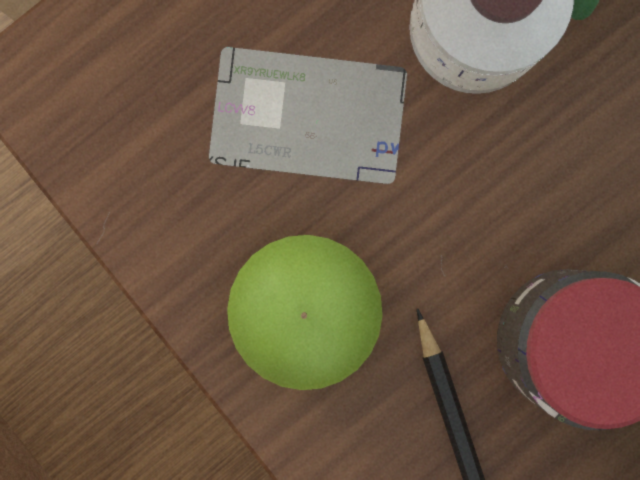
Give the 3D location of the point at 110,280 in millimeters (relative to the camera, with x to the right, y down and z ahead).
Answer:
(-212, 41, 1596)

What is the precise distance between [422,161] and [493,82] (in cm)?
6.2

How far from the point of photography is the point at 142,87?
725mm

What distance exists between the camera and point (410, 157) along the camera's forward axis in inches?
28.53

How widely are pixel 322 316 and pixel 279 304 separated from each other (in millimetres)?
19

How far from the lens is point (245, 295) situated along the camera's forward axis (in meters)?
0.672

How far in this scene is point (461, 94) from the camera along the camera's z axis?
725mm

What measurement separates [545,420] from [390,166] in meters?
0.137

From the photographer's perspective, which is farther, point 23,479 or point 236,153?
point 23,479

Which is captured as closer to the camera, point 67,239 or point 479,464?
point 479,464

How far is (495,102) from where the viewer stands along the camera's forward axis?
72.5cm

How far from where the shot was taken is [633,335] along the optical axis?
0.621m

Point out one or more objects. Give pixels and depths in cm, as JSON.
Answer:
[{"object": "jar", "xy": [575, 346], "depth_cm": 62.1}]

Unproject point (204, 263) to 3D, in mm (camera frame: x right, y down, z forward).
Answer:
(-53, 11, 724)

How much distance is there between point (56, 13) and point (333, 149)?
14.2cm

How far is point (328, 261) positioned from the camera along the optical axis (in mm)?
670

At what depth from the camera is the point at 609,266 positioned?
0.724m

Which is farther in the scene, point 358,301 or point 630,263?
point 630,263
